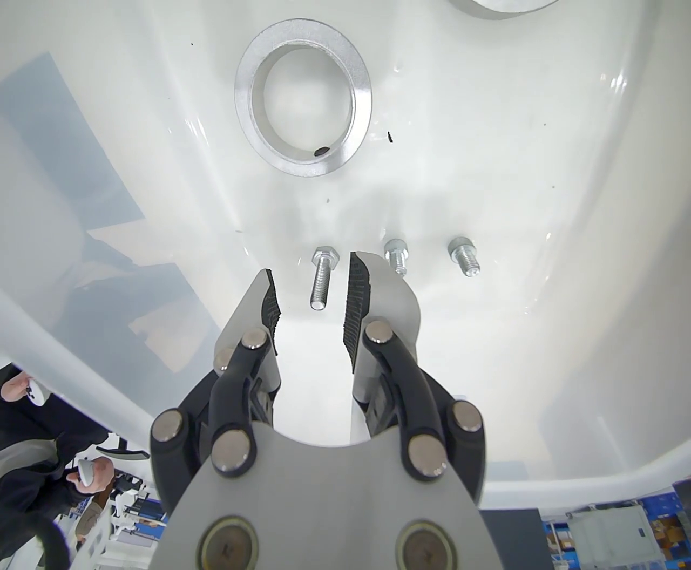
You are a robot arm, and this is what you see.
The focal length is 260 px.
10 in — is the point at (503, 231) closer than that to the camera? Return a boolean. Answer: True
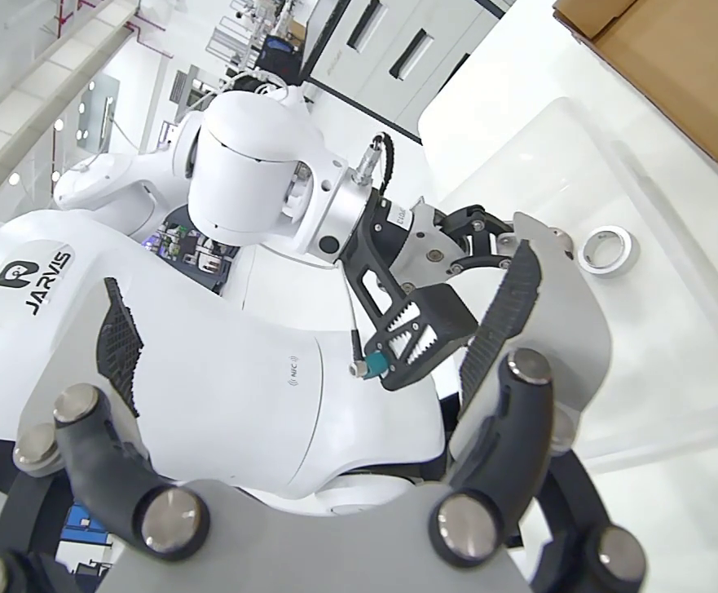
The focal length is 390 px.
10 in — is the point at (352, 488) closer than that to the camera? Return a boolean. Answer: False
